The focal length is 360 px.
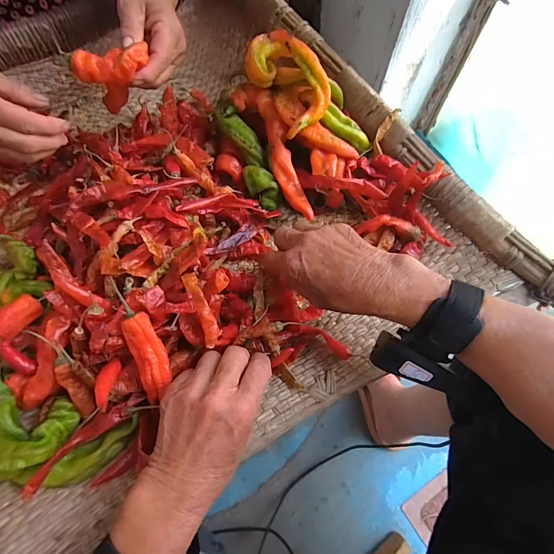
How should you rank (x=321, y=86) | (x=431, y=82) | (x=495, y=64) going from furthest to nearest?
(x=431, y=82) > (x=495, y=64) > (x=321, y=86)

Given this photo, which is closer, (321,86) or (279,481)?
(321,86)

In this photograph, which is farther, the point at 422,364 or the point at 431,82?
the point at 431,82

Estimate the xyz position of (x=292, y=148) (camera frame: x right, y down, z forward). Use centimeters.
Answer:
(2.0, -16.2, 45.2)

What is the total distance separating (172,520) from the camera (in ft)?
0.794

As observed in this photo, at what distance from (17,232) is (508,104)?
0.968m

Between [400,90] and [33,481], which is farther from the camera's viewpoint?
[400,90]

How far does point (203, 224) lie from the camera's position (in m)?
0.397

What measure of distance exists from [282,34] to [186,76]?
0.229 m

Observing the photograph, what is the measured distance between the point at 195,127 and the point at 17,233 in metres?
0.256

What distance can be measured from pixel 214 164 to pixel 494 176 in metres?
0.805

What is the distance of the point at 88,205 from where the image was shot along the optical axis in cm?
37.0

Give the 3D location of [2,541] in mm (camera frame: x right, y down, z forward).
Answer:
(-212, 204, 277)

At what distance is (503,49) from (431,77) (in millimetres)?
151

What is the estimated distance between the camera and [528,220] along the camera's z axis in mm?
895

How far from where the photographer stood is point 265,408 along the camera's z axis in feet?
1.091

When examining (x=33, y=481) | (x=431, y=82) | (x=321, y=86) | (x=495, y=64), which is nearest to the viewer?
(x=33, y=481)

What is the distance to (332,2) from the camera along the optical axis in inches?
31.87

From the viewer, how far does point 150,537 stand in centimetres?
23.6

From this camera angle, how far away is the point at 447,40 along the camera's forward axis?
77.7 centimetres

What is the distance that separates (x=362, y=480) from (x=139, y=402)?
0.529 metres

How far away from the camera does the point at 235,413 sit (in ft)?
0.867

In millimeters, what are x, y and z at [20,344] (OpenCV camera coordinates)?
(-247, 65, 346)
